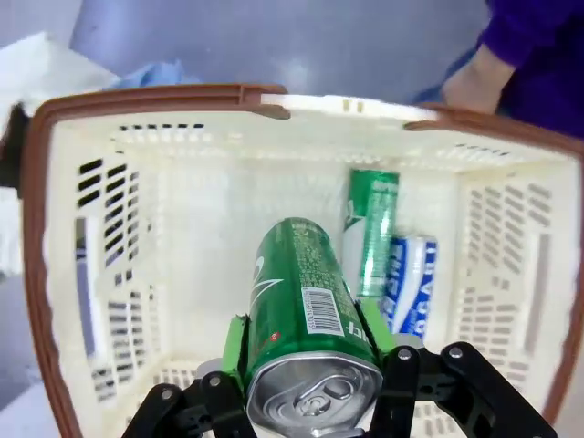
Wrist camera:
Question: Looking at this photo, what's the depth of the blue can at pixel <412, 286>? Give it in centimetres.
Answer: Looks like 31.8 cm.

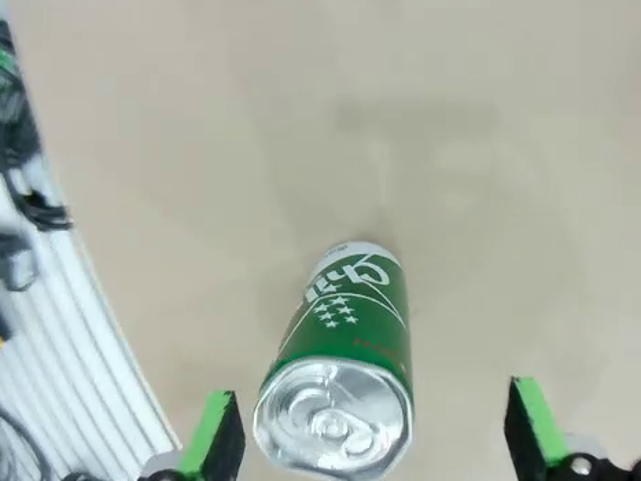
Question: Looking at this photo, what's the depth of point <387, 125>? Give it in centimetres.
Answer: Looks like 24.4 cm.

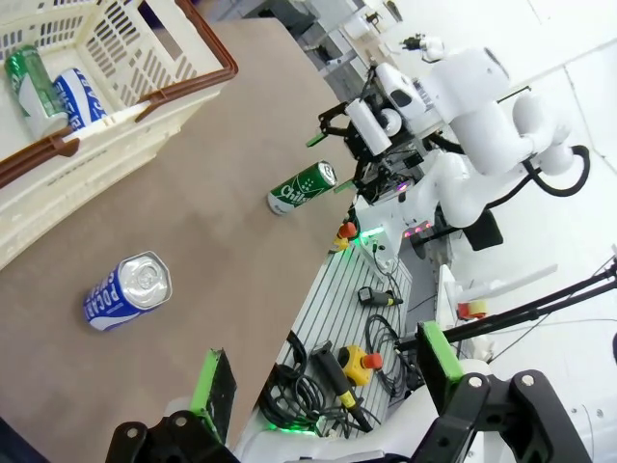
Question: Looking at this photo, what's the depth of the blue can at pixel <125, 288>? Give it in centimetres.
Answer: Looks like 25.8 cm.

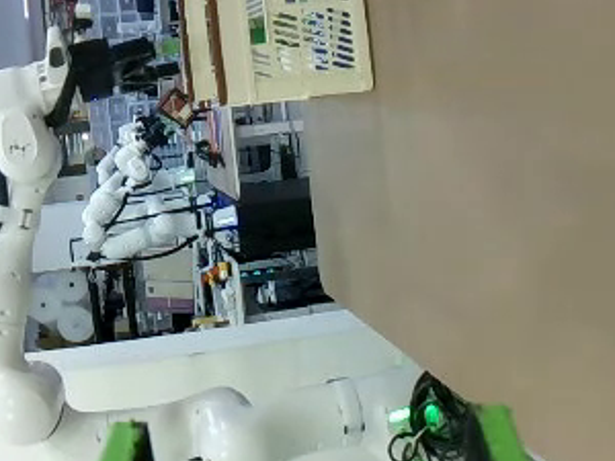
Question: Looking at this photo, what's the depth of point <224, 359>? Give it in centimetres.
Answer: Looks like 190.1 cm.

